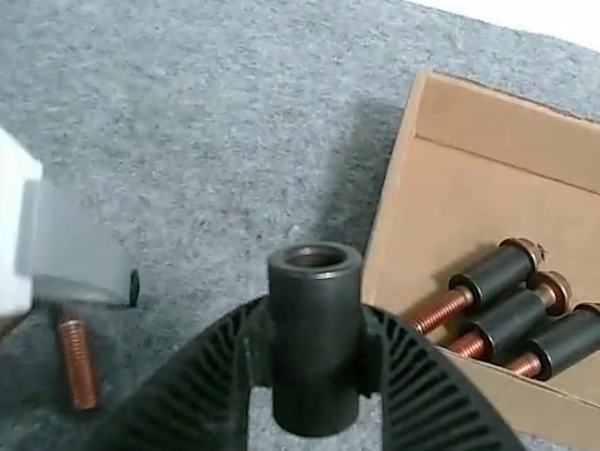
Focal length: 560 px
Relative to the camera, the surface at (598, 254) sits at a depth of 27.0 cm.
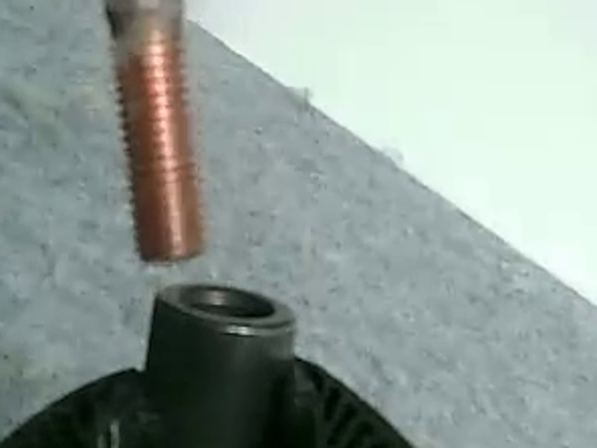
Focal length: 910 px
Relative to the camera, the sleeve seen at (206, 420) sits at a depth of 11.7 cm.
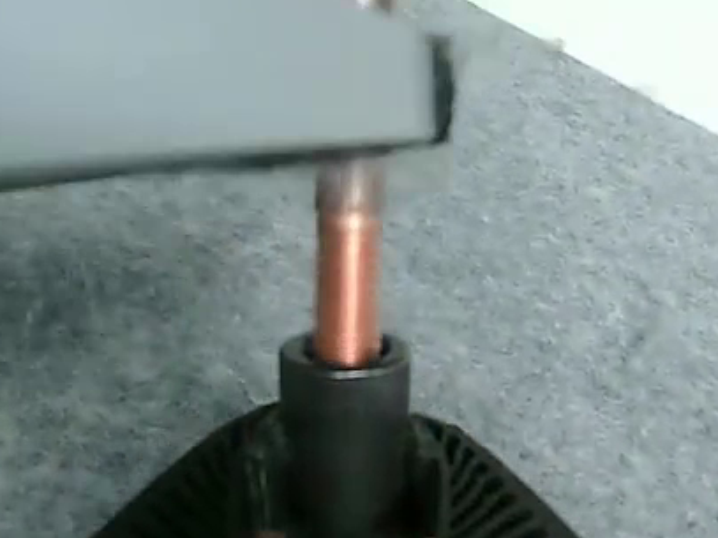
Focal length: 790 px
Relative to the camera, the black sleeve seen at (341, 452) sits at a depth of 10.2 cm.
